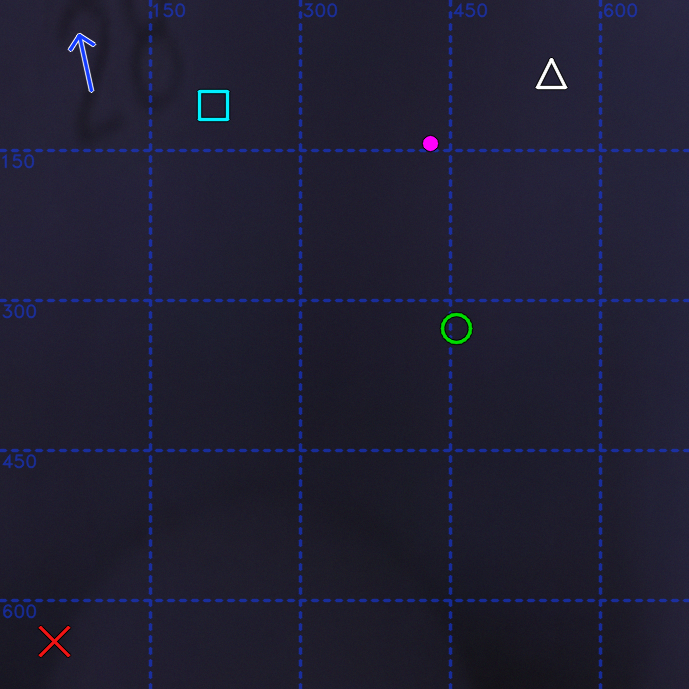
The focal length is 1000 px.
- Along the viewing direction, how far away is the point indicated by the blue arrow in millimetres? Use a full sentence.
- The z-distance from the camera to the point indicated by the blue arrow is 76 mm.
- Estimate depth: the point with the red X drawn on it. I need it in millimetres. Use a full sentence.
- Measured from the camera, the point with the red X drawn on it is 85 mm away.
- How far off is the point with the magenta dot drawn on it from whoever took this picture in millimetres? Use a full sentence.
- From where the picture was taken, the point with the magenta dot drawn on it is about 82 mm away.
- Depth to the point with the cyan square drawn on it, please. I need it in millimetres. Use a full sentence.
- The point with the cyan square drawn on it is at a depth of 79 mm.
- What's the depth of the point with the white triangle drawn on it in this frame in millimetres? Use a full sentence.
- From the lens, the point with the white triangle drawn on it is about 83 mm away.
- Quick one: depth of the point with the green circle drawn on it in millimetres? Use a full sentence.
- The camera is separated from the point with the green circle drawn on it by 85 mm.
